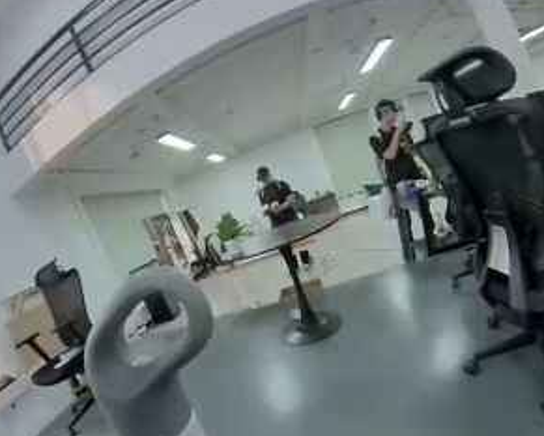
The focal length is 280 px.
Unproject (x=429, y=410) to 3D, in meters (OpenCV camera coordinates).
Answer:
(0.708, 0.725, 0.982)

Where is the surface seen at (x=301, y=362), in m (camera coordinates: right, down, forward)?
(0.219, 0.864, 1.627)

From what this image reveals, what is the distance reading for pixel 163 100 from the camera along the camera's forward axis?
3491 mm

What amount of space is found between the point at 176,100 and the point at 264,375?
350.4 cm

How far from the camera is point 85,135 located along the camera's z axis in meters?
2.80

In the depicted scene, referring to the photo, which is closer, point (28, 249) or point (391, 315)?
point (391, 315)

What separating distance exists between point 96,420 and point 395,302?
2453 mm

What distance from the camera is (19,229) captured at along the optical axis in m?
2.69

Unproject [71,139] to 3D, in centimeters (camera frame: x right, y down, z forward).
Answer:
(-208.0, -100.6, 271.9)

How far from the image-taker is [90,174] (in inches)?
175.83

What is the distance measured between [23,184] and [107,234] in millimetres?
1856

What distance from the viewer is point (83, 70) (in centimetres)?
271.2

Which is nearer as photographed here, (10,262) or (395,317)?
(395,317)

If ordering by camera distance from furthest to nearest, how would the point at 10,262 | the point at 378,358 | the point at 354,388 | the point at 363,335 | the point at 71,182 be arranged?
the point at 71,182
the point at 10,262
the point at 363,335
the point at 378,358
the point at 354,388

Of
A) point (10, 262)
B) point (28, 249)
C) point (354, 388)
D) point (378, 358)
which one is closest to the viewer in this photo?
point (354, 388)

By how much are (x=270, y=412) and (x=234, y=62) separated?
3.61 metres

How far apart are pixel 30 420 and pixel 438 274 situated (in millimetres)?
3797

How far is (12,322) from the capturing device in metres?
2.04

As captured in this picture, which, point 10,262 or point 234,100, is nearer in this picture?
point 10,262

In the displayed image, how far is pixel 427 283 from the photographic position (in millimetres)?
2160

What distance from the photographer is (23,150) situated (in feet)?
8.95

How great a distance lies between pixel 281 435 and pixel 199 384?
0.85m

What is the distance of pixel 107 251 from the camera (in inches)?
166.96
